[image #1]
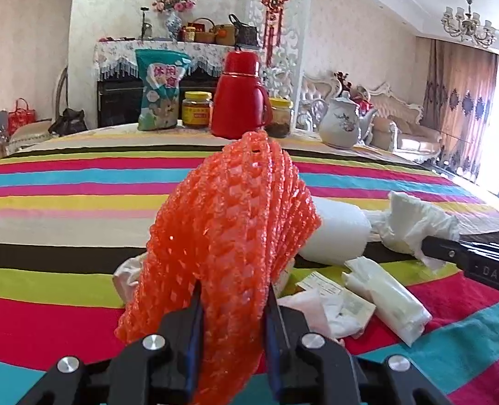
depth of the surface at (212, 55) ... 2.32m
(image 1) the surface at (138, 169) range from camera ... 0.48m
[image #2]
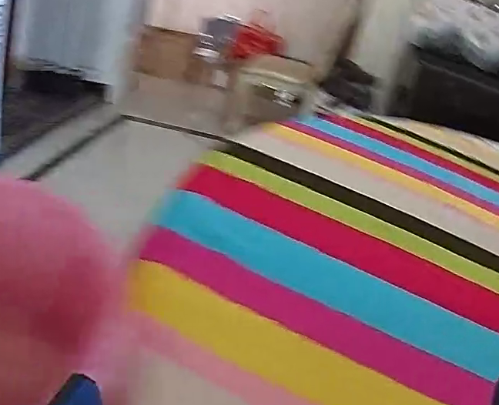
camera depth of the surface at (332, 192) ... 0.51m
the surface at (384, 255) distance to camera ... 0.41m
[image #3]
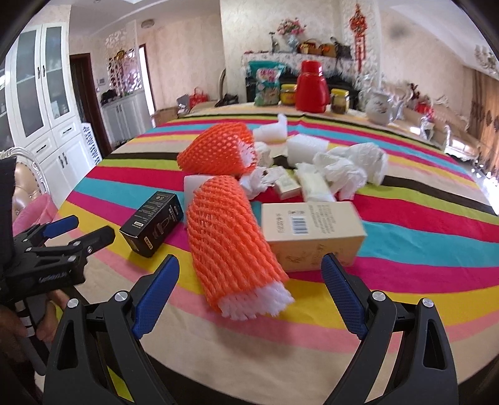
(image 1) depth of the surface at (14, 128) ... 2.62m
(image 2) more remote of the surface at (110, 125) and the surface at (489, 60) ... the surface at (110, 125)
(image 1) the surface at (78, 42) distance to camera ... 1.90m
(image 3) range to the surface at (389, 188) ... 0.29m
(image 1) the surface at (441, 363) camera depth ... 0.17m
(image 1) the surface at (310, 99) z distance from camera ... 3.19m
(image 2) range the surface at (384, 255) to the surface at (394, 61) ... 2.53m
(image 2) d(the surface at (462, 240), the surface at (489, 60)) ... 2.25m
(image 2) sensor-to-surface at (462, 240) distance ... 0.47m
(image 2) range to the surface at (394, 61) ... 2.66m
